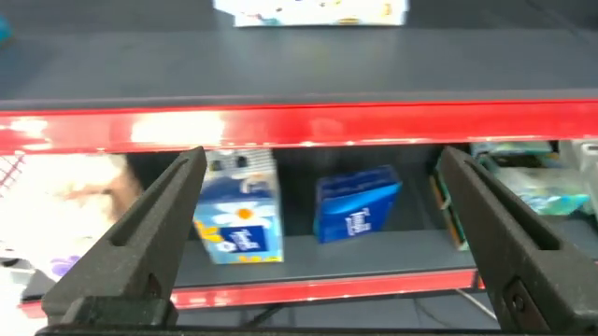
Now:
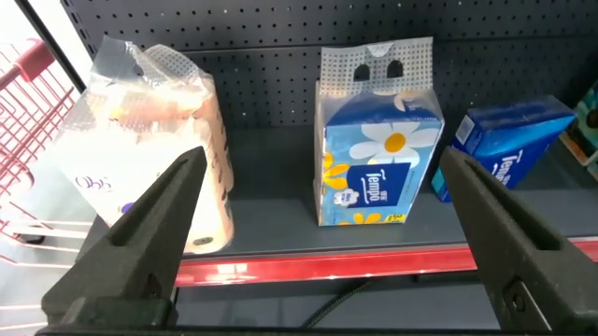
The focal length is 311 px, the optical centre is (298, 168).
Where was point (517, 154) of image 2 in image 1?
[362, 210]
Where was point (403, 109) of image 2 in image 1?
[246, 191]
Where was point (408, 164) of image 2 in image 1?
[261, 226]
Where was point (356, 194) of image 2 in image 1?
[232, 244]
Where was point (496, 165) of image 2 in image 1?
[348, 219]
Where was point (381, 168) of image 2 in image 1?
[242, 228]
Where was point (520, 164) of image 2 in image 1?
[373, 216]
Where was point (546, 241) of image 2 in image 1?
on the gripper
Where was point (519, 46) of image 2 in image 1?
hidden
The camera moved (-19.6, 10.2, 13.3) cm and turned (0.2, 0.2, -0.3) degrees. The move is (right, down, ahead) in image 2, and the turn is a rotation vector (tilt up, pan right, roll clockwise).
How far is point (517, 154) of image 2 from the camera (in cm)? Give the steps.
Same point in image 1: (362, 210)
Lens distortion: small
With the camera's turn undone = (362, 210) rotated by (-0.2, -0.2, 0.3) degrees = (361, 211)
Shift in x = 361 - 517 = -156 px
Pixels from centre = 361 - 298 = 63 px
Depth = (focal length * move right - pixels from centre * move ahead) / shift = (311 * (-19.6) - 63 * 13.3) / (-156) = (-6095.6 - 837.9) / (-156) = -6933.5 / (-156) = 44.4 cm
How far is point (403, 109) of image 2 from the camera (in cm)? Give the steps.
Same point in image 1: (246, 191)
Lens distortion: small
With the camera's turn undone = (246, 191) rotated by (-0.2, -0.2, 0.3) degrees = (245, 192)
Shift in x = 245 - 403 = -158 px
Pixels from centre = 245 - 298 = -53 px
Depth = (focal length * move right - pixels from centre * move ahead) / shift = (311 * (-19.6) - (-53) * 13.3) / (-158) = (-6095.6 - (-704.9)) / (-158) = -5390.7 / (-158) = 34.1 cm
